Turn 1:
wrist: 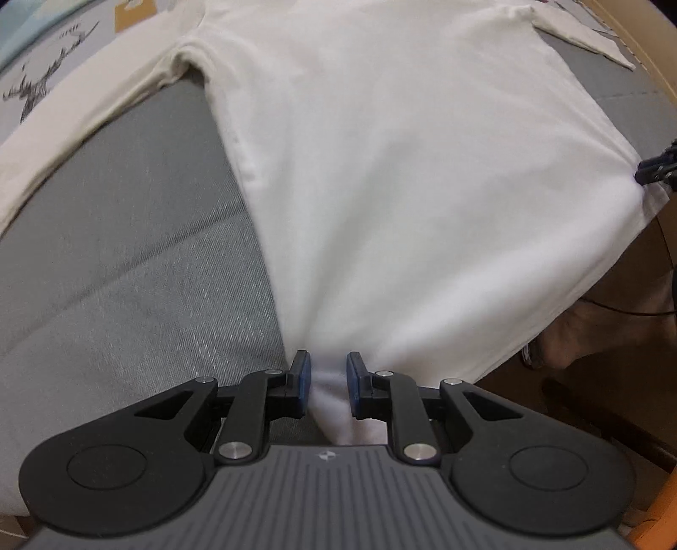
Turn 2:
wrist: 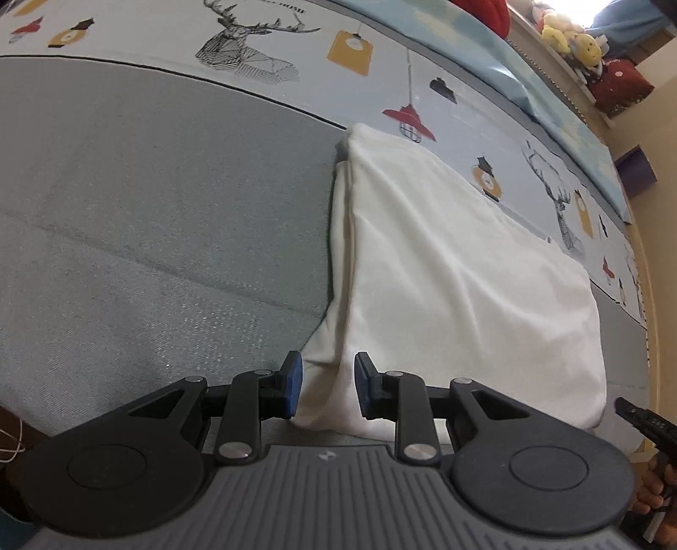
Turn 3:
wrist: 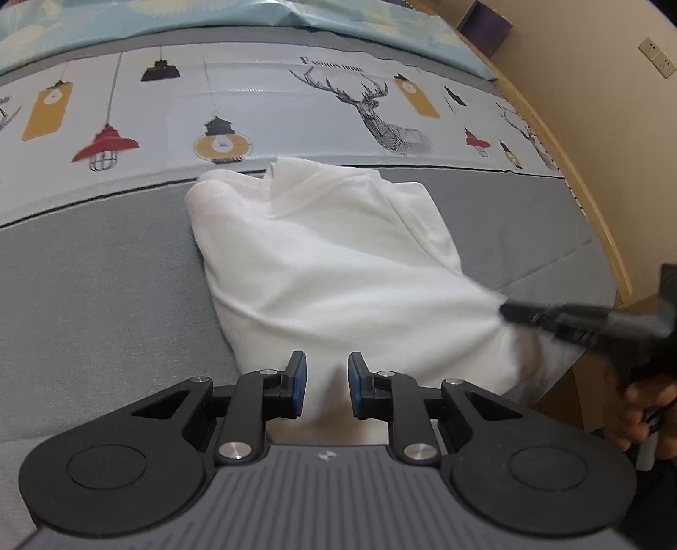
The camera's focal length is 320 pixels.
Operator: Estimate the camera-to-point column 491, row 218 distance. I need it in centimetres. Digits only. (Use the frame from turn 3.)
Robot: 43.6
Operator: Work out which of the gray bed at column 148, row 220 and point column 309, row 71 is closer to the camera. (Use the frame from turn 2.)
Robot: gray bed at column 148, row 220
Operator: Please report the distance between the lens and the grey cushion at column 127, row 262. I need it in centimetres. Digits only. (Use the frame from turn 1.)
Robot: 18.5
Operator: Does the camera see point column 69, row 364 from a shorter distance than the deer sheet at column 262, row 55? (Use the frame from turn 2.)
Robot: yes
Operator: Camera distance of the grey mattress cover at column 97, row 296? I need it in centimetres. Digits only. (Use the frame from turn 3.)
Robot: 19.8
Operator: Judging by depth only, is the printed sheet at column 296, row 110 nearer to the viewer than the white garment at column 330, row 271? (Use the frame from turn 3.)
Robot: no
